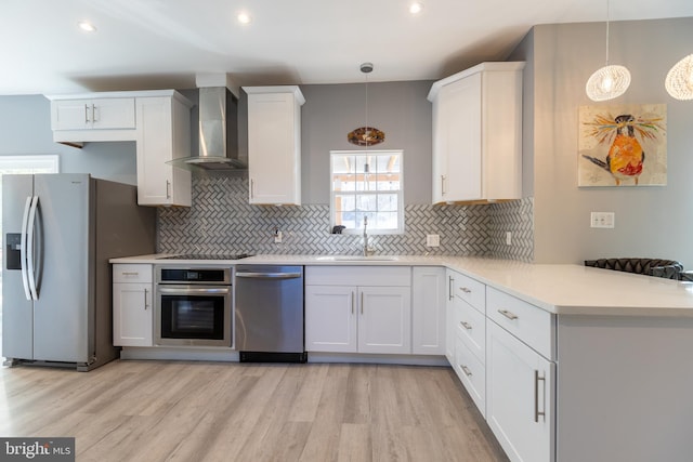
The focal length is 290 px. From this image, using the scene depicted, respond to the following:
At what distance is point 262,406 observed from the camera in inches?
76.4

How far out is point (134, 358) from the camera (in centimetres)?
268

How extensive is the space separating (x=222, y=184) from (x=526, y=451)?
326 centimetres

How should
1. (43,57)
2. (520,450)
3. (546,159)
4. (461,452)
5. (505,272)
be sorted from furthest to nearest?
(43,57)
(546,159)
(505,272)
(461,452)
(520,450)

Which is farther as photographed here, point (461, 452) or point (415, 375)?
point (415, 375)

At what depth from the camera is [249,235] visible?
10.4 feet

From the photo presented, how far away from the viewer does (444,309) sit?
246 centimetres

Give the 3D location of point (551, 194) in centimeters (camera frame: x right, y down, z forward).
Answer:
(156, -28, 219)

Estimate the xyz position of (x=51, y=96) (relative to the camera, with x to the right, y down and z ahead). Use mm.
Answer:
(-2995, -1363, 2918)

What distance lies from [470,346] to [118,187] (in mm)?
3322

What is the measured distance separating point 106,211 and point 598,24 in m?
4.29

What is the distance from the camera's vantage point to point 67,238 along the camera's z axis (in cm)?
243

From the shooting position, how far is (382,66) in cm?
279

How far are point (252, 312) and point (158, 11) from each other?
7.91 ft

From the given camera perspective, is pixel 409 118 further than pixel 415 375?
Yes

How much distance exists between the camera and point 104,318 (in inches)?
101

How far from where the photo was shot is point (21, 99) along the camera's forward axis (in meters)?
3.33

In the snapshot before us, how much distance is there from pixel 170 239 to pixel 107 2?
2.11 m

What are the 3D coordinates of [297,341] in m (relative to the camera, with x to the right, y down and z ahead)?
(-0.43, 0.97, 2.53)

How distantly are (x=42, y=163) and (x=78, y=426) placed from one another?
319cm

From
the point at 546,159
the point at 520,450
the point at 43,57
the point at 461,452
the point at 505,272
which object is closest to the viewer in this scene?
the point at 520,450

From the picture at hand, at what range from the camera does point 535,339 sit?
3.72ft
